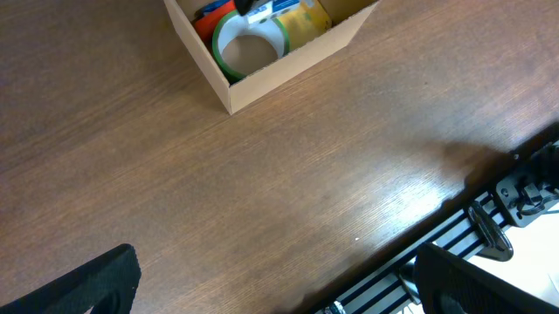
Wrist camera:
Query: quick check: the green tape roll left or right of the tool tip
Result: Left
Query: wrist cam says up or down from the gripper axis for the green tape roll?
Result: Up
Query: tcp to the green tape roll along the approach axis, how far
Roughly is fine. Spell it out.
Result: Three hundred eight millimetres
